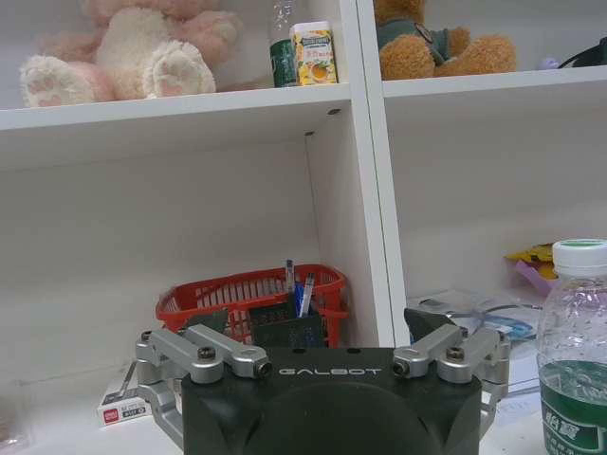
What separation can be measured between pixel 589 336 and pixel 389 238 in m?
0.21

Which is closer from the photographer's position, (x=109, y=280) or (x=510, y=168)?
(x=109, y=280)

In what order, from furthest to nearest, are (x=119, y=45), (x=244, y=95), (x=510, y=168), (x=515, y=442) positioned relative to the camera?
(x=510, y=168) → (x=119, y=45) → (x=244, y=95) → (x=515, y=442)

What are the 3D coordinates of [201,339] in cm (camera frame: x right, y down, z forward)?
(-3.8, 4.2, 14.3)

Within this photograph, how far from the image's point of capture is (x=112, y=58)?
0.44m

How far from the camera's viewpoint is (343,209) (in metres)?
0.48

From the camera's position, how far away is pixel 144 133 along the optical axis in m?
0.42

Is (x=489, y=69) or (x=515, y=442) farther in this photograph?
(x=489, y=69)

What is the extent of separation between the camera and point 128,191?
57.8cm

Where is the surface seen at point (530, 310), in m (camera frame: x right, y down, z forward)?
(0.327, 0.114, 0.525)

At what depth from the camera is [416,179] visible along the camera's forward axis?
2.207 ft

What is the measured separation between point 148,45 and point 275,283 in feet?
1.27

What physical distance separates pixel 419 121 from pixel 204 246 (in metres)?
0.40

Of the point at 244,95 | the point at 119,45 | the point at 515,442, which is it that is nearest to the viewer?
the point at 515,442

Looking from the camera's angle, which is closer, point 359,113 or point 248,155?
point 359,113

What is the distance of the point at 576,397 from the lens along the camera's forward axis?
23.7 centimetres

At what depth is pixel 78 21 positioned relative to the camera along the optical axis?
1.798ft

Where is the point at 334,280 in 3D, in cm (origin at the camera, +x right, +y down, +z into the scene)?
(4.9, 7.2, 54.0)

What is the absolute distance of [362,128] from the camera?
40.1 cm

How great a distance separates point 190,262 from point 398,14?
498 mm

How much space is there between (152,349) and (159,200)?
47.4 centimetres

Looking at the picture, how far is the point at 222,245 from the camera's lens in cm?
61.1

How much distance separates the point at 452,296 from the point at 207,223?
1.463 feet
